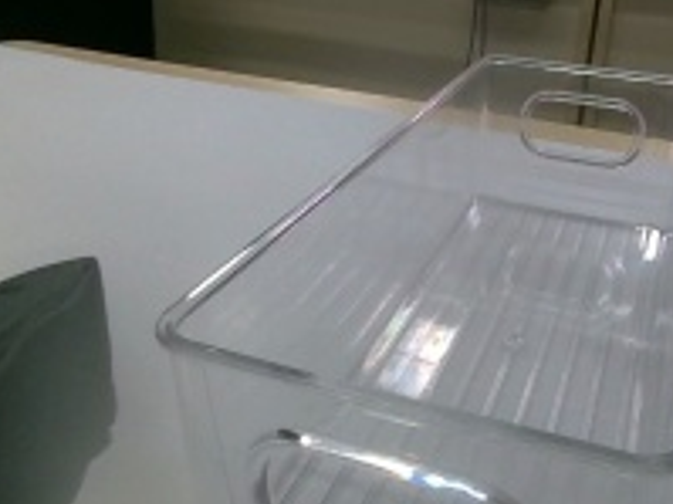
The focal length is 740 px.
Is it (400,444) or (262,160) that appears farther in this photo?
(262,160)

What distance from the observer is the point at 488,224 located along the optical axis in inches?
13.46

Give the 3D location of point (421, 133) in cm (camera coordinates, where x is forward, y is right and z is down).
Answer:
(26.6, 3.1, -4.3)

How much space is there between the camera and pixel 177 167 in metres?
0.41

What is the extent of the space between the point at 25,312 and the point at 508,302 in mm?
232

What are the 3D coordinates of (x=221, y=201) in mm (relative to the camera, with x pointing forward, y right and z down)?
(368, -56, -25)

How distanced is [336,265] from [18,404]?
150 mm

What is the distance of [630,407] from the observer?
0.760 feet

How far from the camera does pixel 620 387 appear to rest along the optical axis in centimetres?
24.1

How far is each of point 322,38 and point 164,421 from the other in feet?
5.05

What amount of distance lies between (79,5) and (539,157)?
1325mm

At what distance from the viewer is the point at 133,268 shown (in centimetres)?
31.2

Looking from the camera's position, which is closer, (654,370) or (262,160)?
(654,370)

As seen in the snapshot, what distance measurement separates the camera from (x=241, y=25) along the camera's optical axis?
1.74 meters

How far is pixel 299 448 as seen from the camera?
141 mm

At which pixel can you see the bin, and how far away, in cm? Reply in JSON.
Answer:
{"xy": [481, 336], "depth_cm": 26.7}

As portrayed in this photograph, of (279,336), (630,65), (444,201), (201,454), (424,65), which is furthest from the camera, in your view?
(424,65)

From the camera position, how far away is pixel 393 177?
25.0 centimetres
